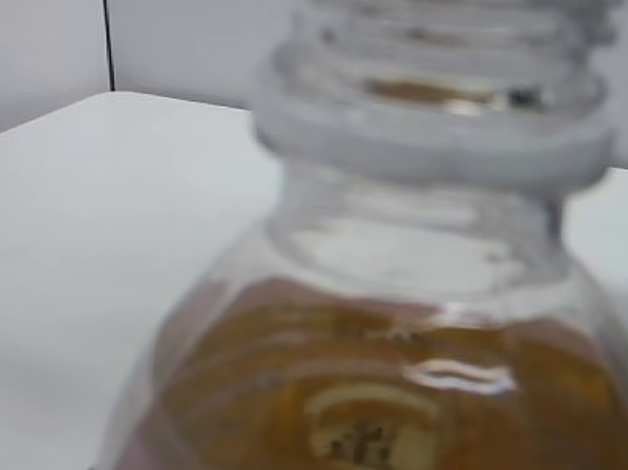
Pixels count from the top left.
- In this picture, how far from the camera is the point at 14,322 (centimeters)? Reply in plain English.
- The camera sees the point at 14,322 at a depth of 27.0 centimeters.
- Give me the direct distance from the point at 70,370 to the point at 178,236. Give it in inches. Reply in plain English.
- Between the point at 70,370 and the point at 178,236, the distance is 3.8 inches.
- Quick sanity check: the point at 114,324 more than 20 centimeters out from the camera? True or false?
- True
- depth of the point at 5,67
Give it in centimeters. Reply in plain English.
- Seen from the camera, the point at 5,67 lies at a depth of 46.6 centimeters.
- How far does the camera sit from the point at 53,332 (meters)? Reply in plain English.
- The estimated depth of the point at 53,332 from the camera is 0.267 meters.
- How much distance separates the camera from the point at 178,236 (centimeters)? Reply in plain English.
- The distance between the lens and the point at 178,236 is 33.4 centimeters.
